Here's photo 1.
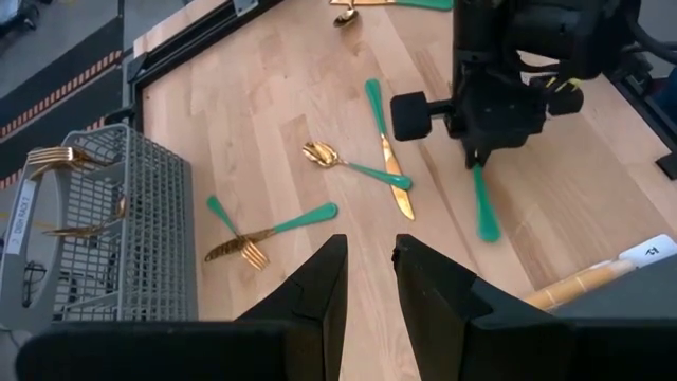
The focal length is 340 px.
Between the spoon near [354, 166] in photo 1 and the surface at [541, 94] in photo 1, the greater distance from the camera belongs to the spoon near [354, 166] in photo 1.
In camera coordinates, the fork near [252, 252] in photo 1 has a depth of 0.499 meters.
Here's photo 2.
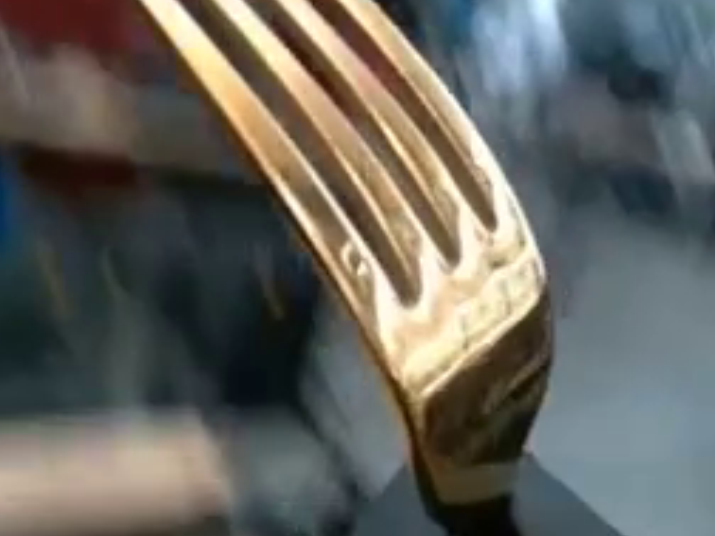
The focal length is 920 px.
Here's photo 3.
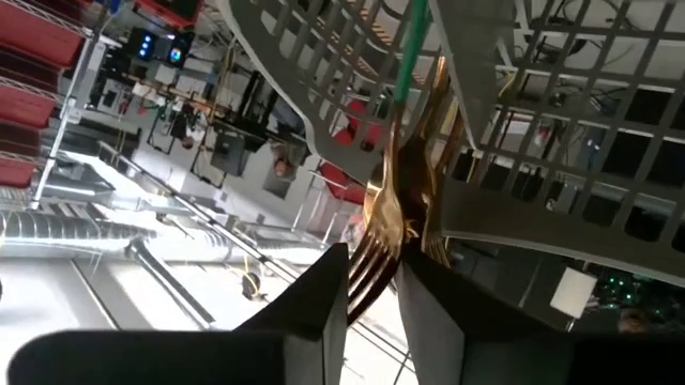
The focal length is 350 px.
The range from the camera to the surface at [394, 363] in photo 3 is 3.443 meters.
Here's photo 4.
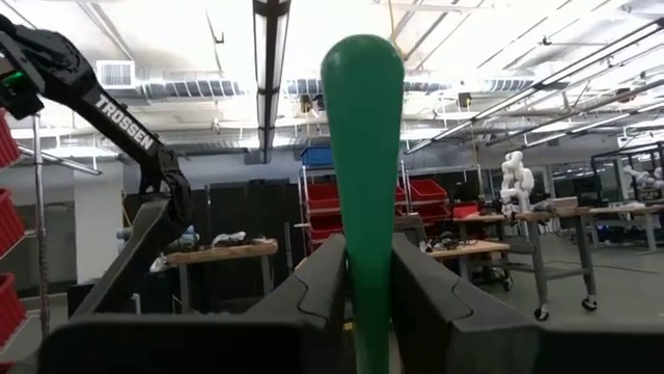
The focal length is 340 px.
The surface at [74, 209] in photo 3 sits 4.085 meters from the camera.
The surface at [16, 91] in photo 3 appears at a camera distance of 1.584 meters.
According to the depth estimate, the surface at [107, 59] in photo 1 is 2.534 meters from the camera.
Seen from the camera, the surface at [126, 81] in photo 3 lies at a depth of 4.364 meters.
